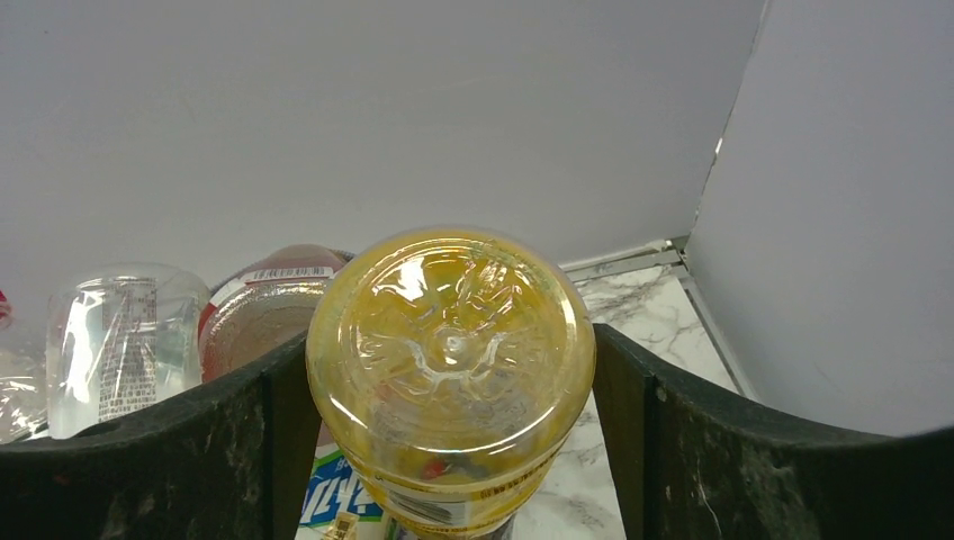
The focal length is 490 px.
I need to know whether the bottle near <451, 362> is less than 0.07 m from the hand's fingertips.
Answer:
yep
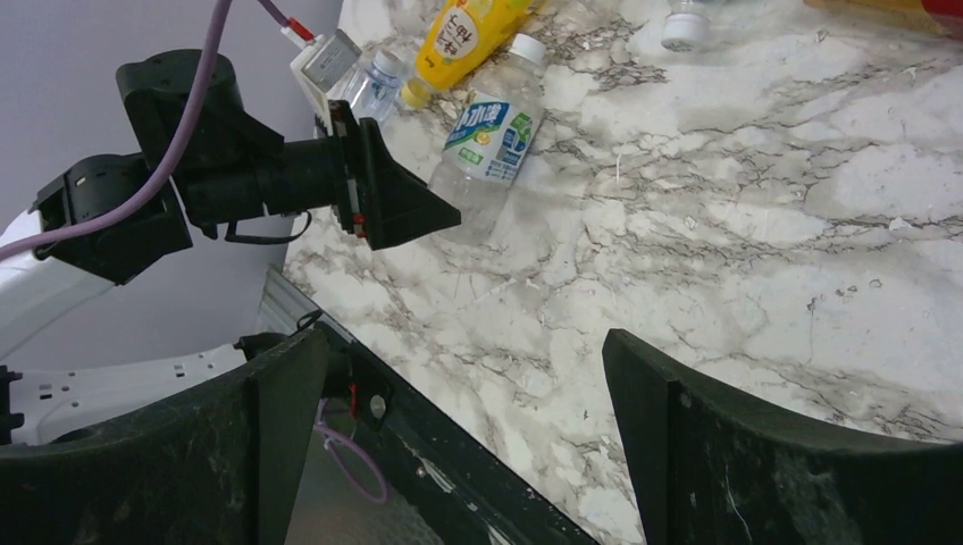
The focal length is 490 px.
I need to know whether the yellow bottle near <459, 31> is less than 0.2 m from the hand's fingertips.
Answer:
nope
